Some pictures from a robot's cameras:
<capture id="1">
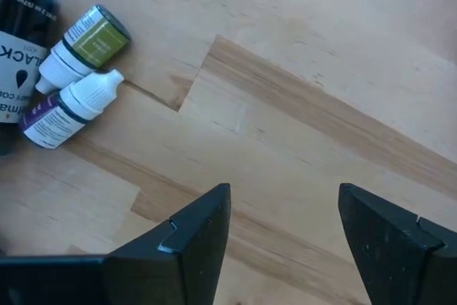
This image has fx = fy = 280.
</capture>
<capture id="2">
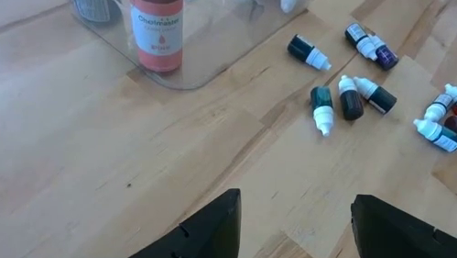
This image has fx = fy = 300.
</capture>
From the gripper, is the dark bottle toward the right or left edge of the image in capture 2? Right.
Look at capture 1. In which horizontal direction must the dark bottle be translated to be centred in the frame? Right.
